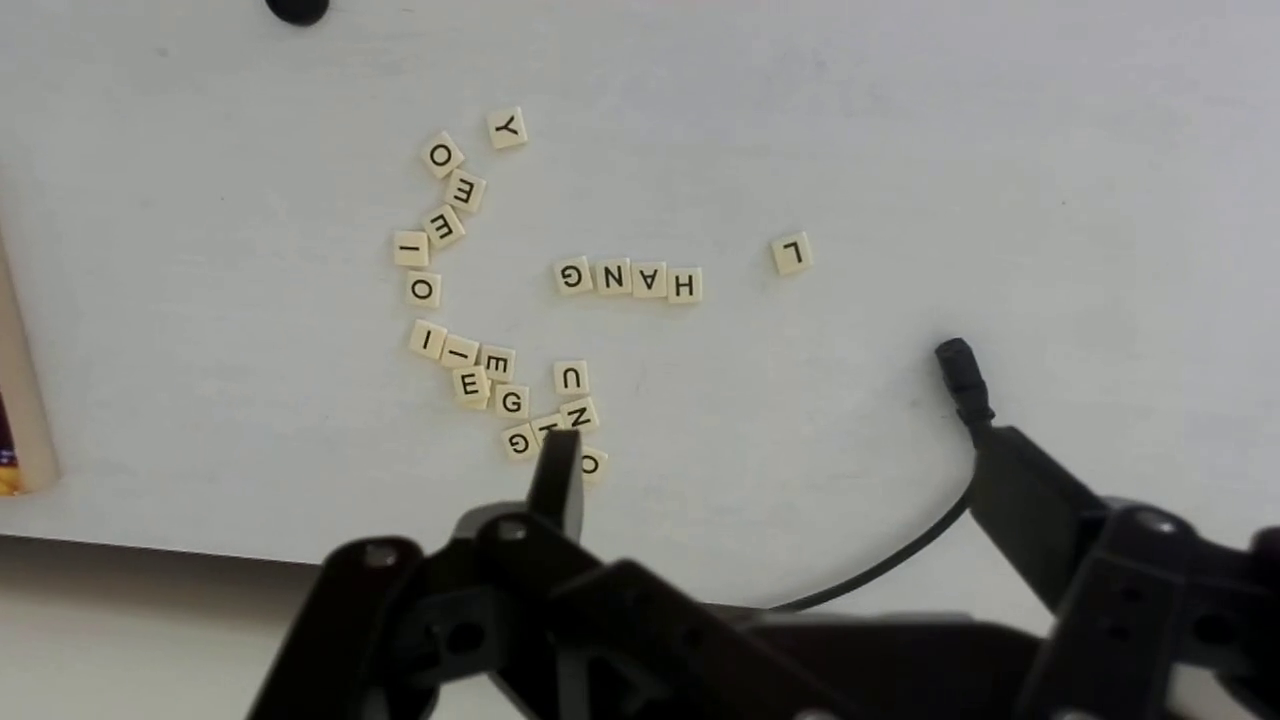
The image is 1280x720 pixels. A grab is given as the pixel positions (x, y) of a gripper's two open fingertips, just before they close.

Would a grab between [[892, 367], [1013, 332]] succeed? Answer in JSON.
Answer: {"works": true}

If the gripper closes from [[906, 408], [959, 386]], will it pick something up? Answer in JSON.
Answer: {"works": false, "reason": "finger_hits_object"}

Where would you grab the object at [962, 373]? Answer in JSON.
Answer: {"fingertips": [[925, 392], [996, 365]]}

